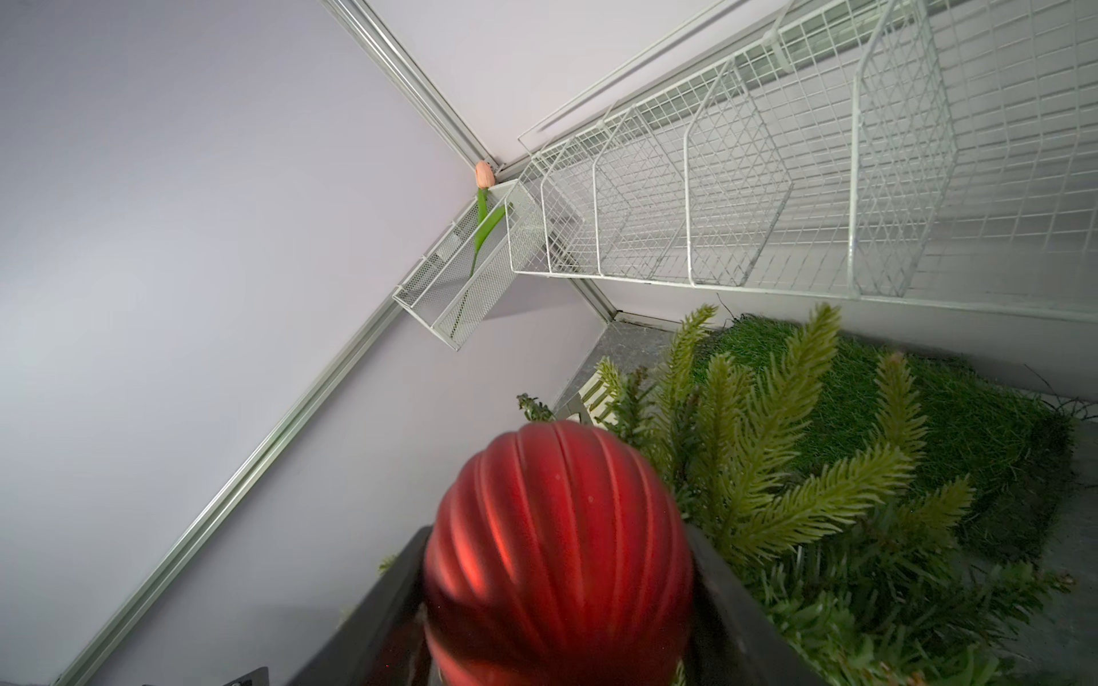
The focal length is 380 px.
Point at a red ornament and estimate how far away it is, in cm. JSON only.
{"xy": [558, 565], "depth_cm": 6.3}
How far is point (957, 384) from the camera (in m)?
0.36
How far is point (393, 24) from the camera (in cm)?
60.2
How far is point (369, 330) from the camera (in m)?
0.68
